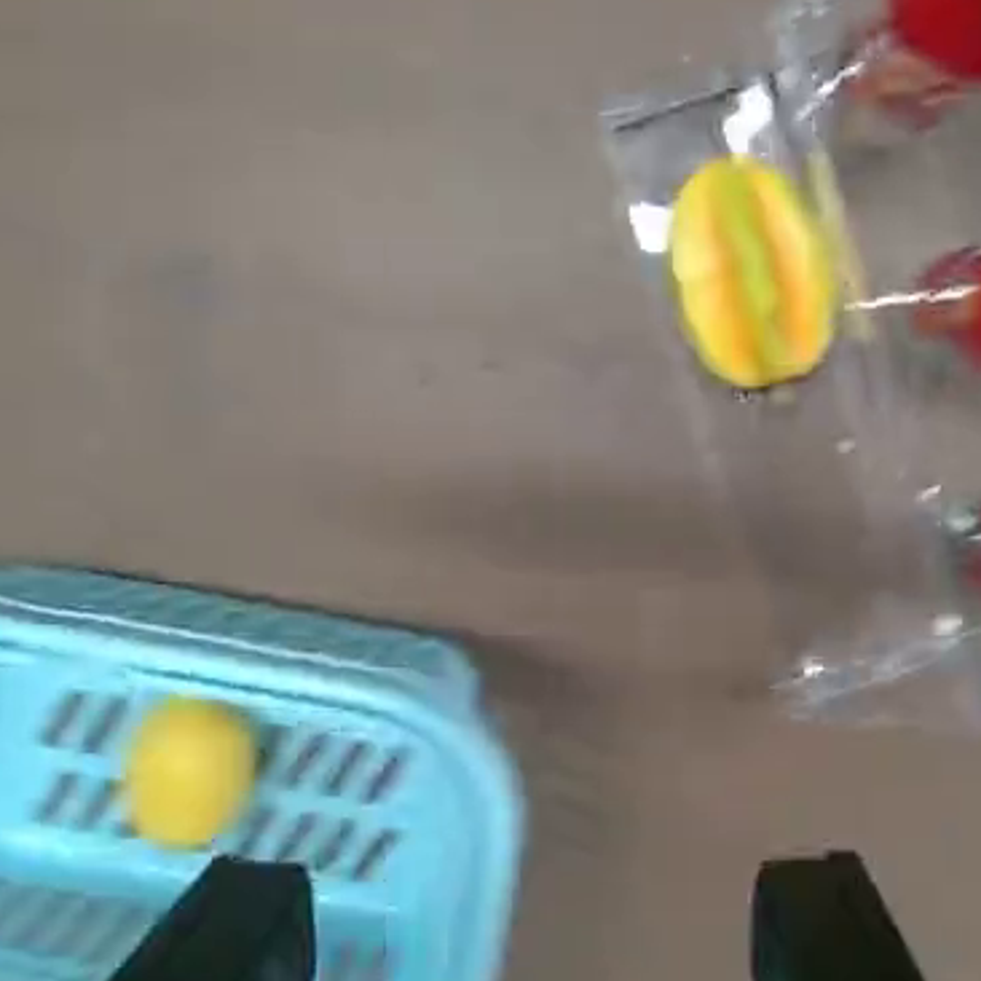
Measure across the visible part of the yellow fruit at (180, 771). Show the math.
Real span ≈ 6.0 cm
Opposite edges: (127, 763), (251, 783)
Span in the image = √((251 - 127)² + (783 - 763)²) = 126 px
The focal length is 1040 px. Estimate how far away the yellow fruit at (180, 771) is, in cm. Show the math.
Depth = focal length · real span / span in the image = 1040 · 6.0 / 126 = 49.5 cm
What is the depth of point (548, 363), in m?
0.521
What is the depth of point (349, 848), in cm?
57.0
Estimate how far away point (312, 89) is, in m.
0.497
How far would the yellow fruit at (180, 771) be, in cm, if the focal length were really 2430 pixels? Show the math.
Depth = focal length · real span / span in the image = 2430 · 6.0 / 126 = 115.7 cm
